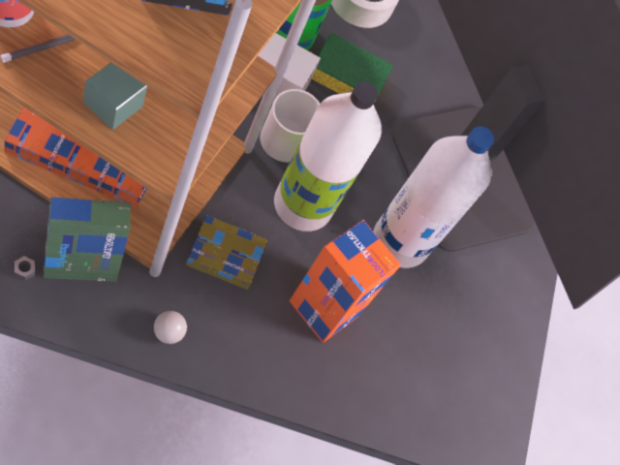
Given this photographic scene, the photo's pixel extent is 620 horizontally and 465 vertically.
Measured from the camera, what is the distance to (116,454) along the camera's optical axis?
2038mm

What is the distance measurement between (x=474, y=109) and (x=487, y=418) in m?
0.489

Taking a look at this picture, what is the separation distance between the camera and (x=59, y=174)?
1.559 meters

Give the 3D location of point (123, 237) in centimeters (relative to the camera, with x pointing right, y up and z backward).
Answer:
(-22.8, -0.7, -139.9)

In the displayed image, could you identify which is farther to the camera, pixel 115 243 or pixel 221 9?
pixel 115 243

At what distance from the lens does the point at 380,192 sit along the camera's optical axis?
168.7 centimetres

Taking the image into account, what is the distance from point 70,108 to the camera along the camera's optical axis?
4.511 feet

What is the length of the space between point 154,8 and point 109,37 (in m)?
0.062

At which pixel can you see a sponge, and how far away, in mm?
(349, 66), 1721 mm

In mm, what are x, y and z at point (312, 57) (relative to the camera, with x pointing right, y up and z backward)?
(4, 254, -1665)

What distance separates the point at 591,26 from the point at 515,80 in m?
0.151

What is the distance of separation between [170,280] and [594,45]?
0.629 m

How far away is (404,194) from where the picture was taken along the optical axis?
1526 mm

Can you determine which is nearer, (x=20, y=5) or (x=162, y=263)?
(x=20, y=5)

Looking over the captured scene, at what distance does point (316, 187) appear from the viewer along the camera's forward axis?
1.512m

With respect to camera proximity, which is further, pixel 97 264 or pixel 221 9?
pixel 97 264

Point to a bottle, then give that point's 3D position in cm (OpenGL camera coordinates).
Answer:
(328, 158), at (2.4, 9.3, -144.2)

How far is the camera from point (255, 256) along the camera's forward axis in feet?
5.139

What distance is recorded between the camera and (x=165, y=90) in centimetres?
118.0
